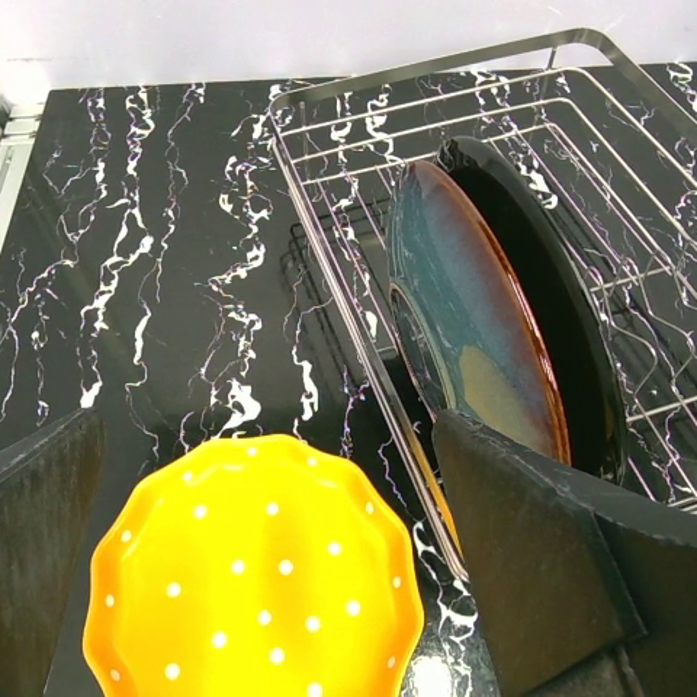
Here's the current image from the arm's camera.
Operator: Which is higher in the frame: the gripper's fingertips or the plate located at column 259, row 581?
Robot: The gripper's fingertips.
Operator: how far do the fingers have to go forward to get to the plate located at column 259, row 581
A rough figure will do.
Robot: 4 centimeters.
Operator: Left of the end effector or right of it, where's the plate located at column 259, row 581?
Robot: Left.
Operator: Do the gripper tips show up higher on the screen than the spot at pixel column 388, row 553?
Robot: Yes.
